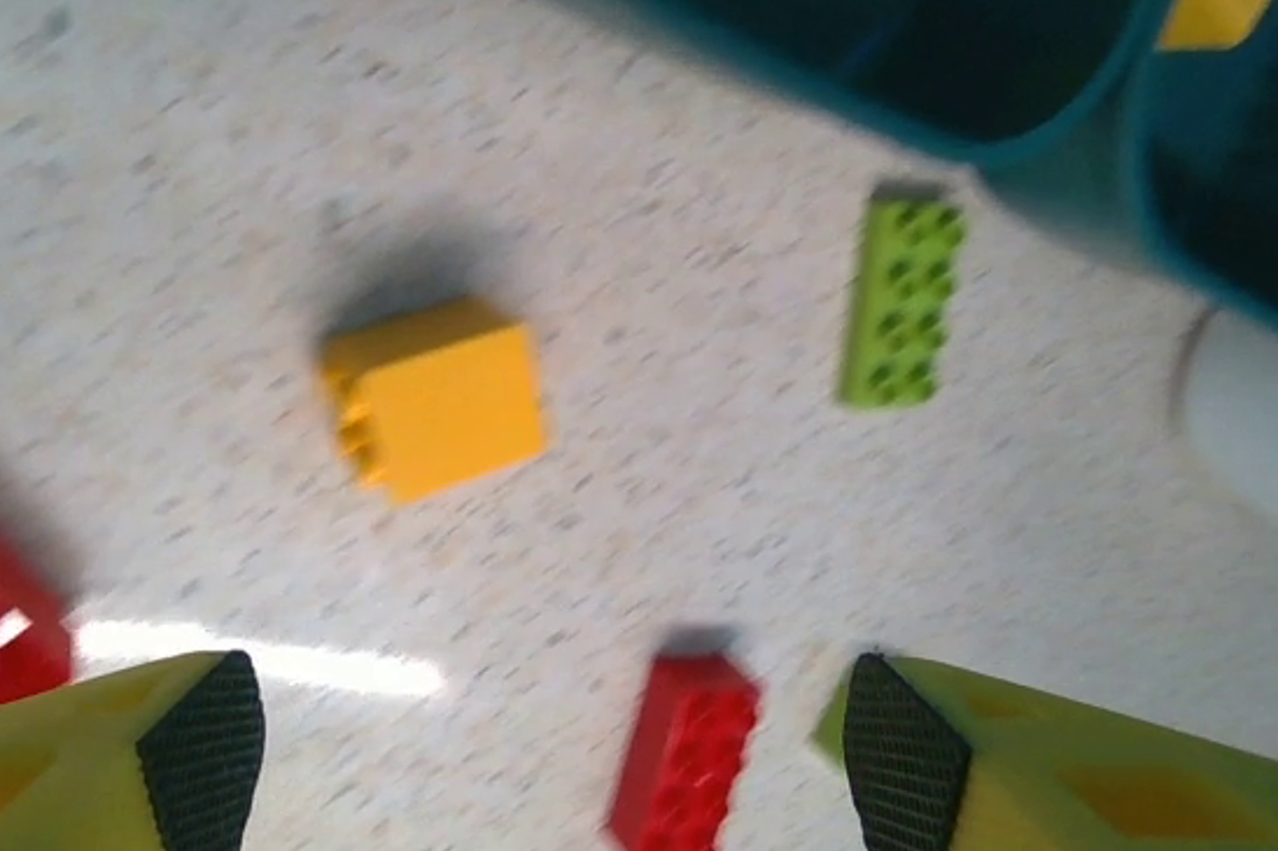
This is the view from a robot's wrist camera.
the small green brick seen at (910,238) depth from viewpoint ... 26.6cm
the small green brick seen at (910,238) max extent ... 6.2cm
